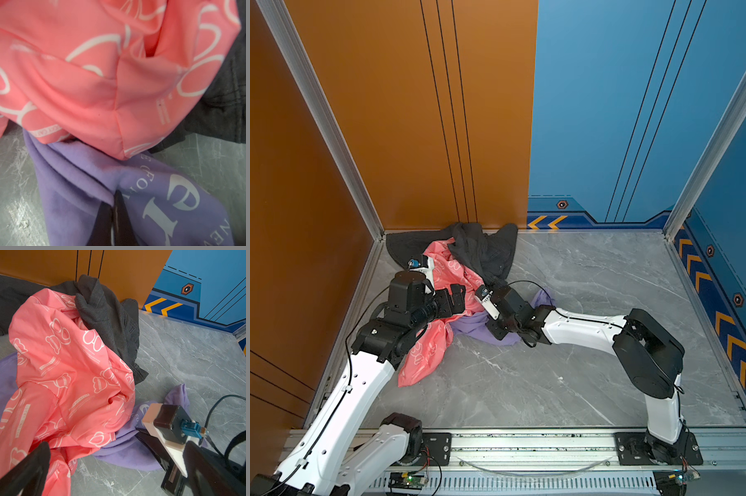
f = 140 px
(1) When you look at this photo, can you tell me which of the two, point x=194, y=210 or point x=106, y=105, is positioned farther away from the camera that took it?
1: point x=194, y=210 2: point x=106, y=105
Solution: 1: point x=194, y=210
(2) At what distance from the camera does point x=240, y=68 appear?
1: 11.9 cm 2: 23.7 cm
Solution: 1: 11.9 cm
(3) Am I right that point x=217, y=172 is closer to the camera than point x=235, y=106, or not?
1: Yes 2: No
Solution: 2: No
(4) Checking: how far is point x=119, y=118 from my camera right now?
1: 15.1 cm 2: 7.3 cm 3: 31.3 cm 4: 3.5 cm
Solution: 2: 7.3 cm
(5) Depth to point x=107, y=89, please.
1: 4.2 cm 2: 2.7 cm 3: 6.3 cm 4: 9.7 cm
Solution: 3: 6.3 cm
